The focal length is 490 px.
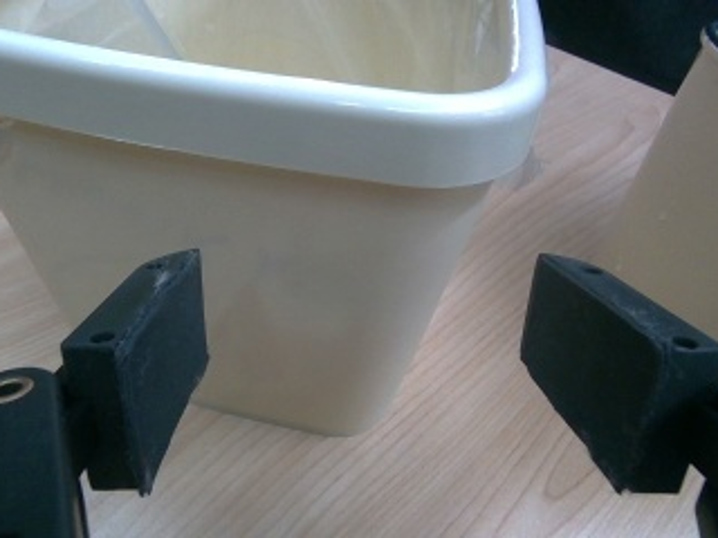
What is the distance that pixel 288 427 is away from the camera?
19.9cm

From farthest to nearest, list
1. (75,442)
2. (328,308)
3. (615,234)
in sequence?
(615,234) > (328,308) > (75,442)

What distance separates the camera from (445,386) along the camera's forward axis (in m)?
0.225

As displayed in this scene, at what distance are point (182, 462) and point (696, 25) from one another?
1339mm

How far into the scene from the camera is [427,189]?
0.361 feet

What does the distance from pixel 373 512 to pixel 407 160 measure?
0.459 feet

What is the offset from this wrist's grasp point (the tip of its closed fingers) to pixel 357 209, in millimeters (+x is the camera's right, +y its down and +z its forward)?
(-1, -21, 0)

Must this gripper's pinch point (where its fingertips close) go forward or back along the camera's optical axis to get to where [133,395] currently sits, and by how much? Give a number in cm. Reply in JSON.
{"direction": "back", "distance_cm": 4.7}

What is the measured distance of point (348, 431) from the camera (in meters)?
0.196

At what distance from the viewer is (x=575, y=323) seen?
3.55 inches

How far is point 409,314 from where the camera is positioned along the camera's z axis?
0.480ft

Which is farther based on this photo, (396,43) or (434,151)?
(396,43)

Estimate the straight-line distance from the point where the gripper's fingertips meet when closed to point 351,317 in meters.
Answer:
0.030

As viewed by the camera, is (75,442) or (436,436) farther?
(436,436)

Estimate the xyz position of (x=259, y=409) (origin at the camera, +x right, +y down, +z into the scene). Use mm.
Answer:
(-40, 56, 191)

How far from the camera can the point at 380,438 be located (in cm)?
20.3

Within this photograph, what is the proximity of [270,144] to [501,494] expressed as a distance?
0.543 feet

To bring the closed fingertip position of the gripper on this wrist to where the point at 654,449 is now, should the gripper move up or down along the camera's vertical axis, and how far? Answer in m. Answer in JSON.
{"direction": "down", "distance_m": 0.020}

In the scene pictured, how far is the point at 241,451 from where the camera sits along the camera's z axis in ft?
0.623

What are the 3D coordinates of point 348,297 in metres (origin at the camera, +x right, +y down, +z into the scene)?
(-0.003, 0.008, 0.136)

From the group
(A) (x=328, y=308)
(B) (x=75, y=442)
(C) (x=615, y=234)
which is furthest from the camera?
(C) (x=615, y=234)

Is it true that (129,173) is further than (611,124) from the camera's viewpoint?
No

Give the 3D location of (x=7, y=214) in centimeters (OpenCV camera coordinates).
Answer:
(-10.5, -1.6, 13.7)

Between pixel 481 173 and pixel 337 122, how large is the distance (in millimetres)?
33

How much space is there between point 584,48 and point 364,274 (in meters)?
1.409

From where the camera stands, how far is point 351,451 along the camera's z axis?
19.7 cm
